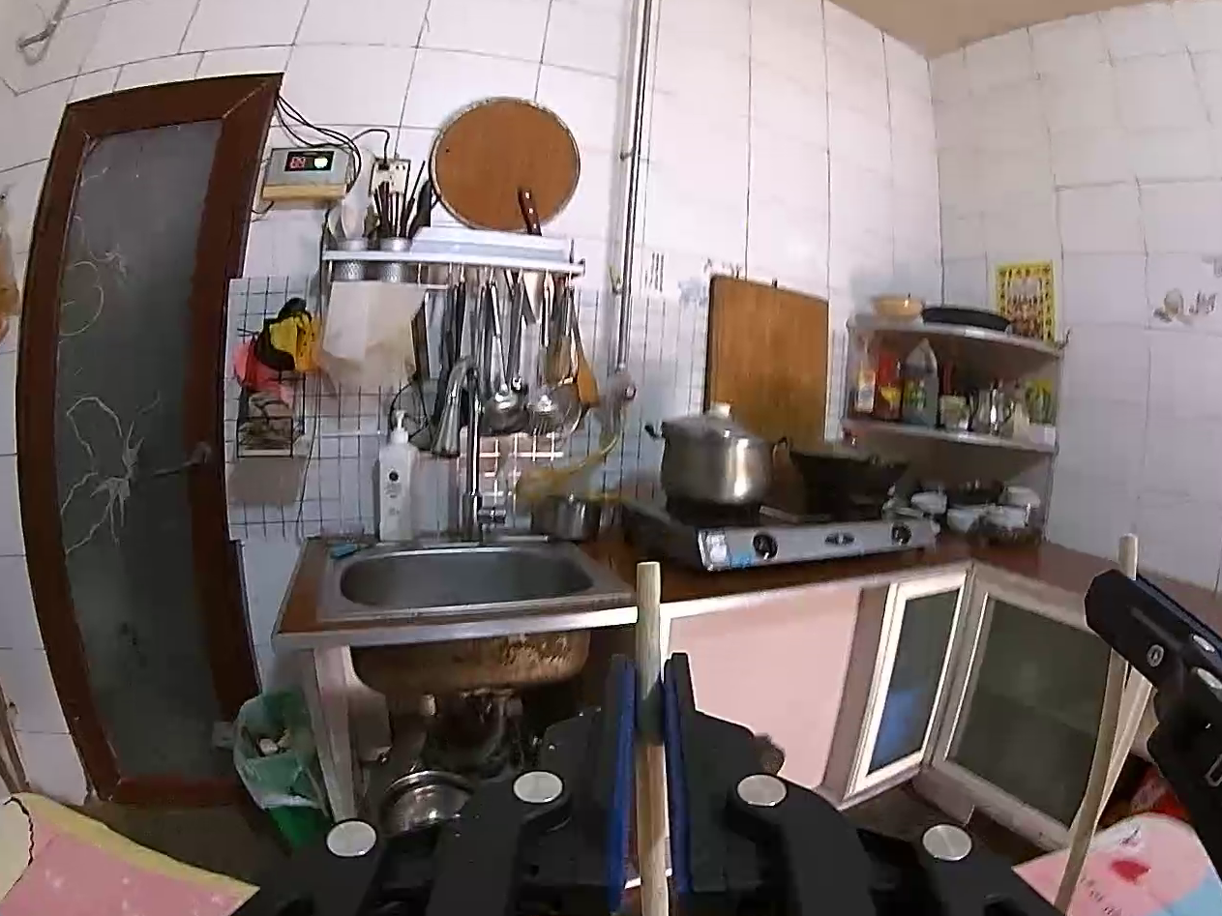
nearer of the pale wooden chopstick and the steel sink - The pale wooden chopstick
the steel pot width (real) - 241 mm
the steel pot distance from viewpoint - 1209 mm
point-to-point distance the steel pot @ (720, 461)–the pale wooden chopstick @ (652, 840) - 1129 mm
